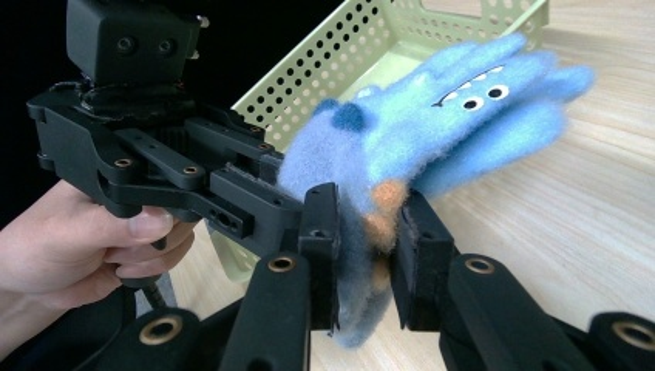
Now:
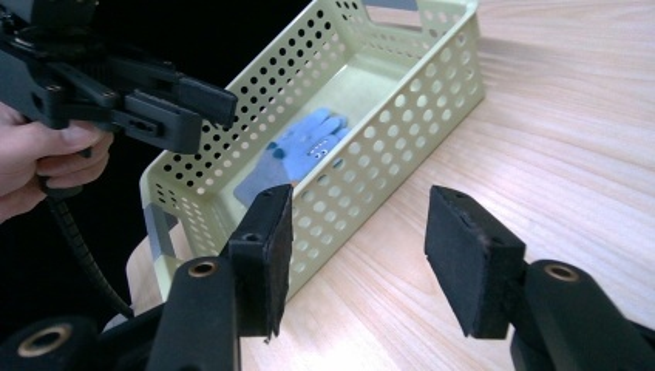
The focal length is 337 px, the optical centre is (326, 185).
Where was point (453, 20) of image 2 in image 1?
[520, 6]
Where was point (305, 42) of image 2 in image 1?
[351, 26]
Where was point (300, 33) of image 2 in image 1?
[348, 17]
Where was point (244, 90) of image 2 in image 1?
[289, 72]
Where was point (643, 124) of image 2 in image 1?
out of view
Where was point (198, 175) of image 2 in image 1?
hidden
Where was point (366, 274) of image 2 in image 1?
hidden
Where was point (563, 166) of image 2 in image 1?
[629, 155]
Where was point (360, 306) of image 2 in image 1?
hidden
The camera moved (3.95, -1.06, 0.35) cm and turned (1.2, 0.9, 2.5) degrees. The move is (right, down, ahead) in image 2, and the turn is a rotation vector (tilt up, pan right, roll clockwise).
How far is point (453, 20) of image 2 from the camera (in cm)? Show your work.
Same point in image 1: (520, 6)
Lens distortion: small
Without the rotation = (520, 6) rotated by (-1.2, -0.9, -2.5) degrees = (503, 8)
Shift in x = 503 - 453 = 50 px
Pixels from centre = 503 - 326 = 177 px
Depth = (focal length × move right - pixels from centre × move ahead) / shift = (337 × 3.95 - 177 × 0.35) / 50 = (1331.15 - 61.95) / 50 = 1269.2 / 50 = 25.4 cm
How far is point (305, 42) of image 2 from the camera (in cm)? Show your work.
Same point in image 1: (351, 26)
Lens distortion: small
Without the rotation = (351, 26) rotated by (-1.2, -0.9, -2.5) degrees = (339, 34)
Shift in x = 339 - 305 = 34 px
Pixels from centre = 339 - 326 = 13 px
Depth = (focal length × move right - pixels from centre × move ahead) / shift = (337 × 3.95 - 13 × 0.35) / 34 = (1331.15 - 4.55) / 34 = 1326.6 / 34 = 39.0 cm
